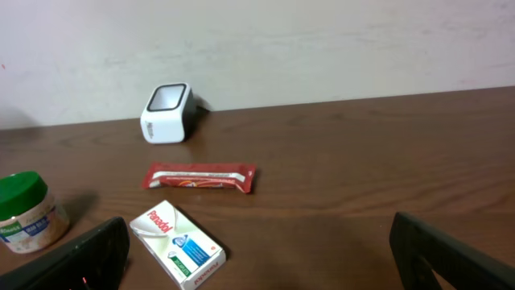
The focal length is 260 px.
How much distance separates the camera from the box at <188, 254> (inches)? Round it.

10

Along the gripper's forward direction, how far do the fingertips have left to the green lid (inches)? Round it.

7

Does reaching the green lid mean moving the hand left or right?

left

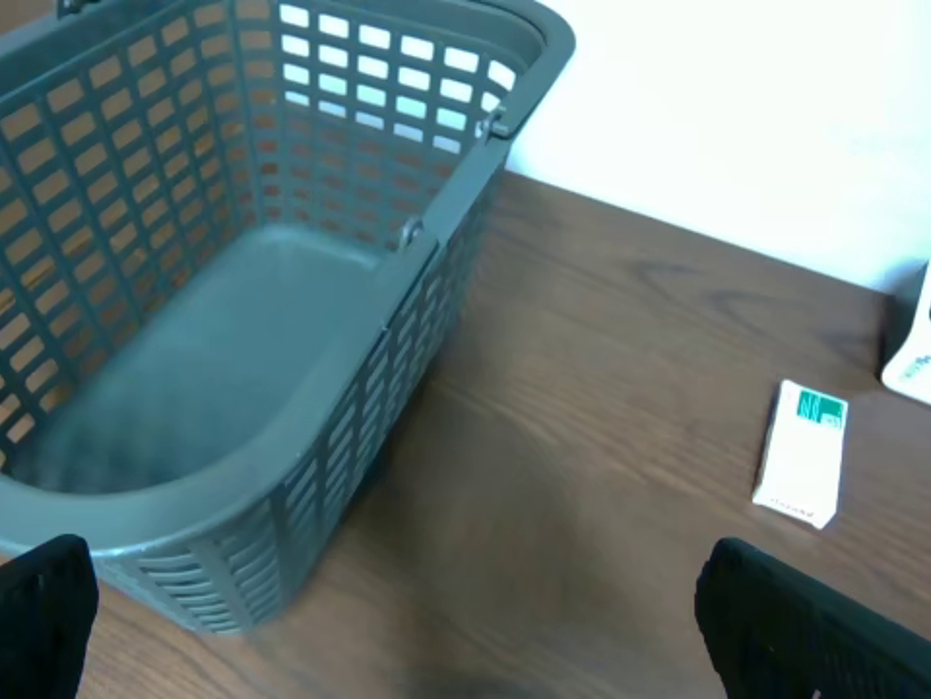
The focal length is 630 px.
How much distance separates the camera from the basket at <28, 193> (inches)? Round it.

16

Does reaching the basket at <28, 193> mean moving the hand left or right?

left

